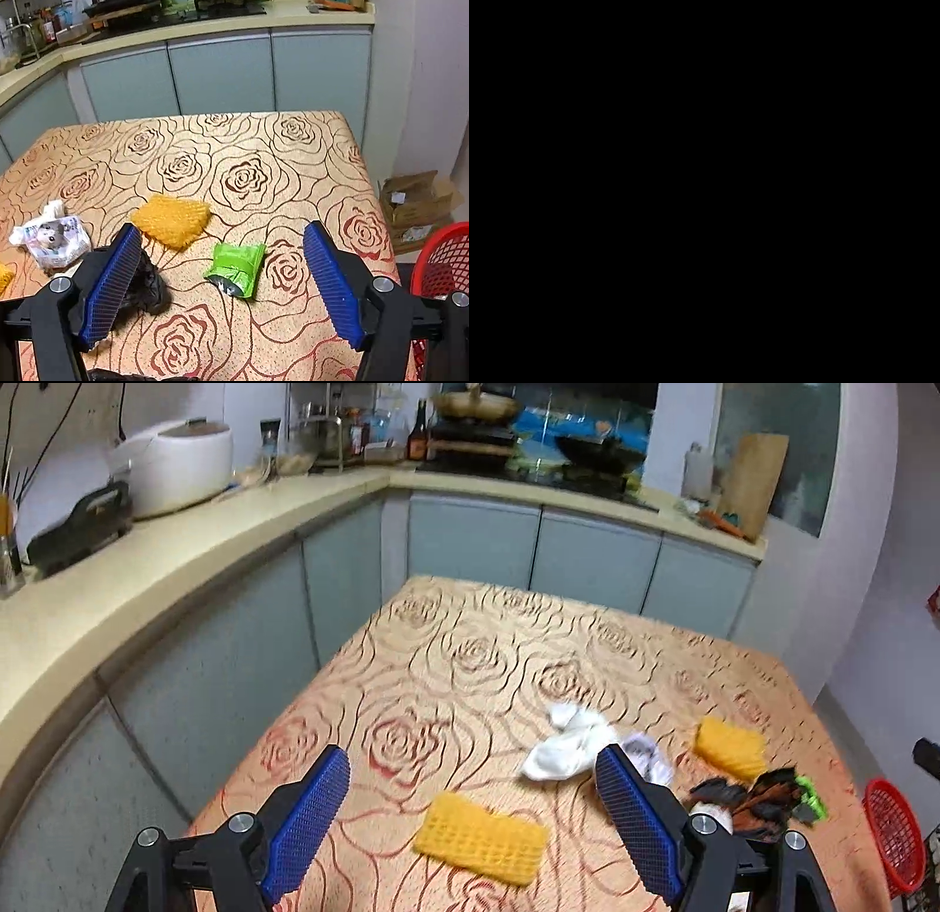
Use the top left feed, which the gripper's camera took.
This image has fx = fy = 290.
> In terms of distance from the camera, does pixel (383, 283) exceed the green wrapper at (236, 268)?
no
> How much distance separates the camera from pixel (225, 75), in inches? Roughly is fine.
38 in
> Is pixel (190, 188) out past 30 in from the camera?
no
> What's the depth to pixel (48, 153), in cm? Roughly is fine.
50 cm
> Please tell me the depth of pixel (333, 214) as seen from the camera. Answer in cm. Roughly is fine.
31 cm
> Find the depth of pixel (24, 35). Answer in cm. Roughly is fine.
90 cm
